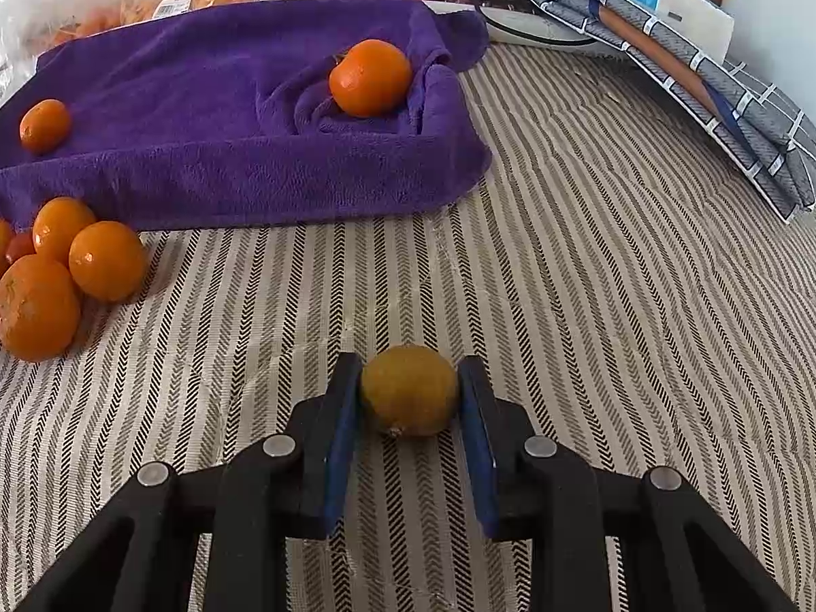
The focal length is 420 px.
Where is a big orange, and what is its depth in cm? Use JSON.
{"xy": [51, 306], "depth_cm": 11.0}
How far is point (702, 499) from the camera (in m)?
0.054
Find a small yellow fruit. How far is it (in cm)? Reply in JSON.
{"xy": [410, 386], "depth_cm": 10.2}
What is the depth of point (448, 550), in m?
0.092
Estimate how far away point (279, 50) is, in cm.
26.4
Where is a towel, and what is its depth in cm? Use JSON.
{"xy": [205, 118], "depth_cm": 21.2}
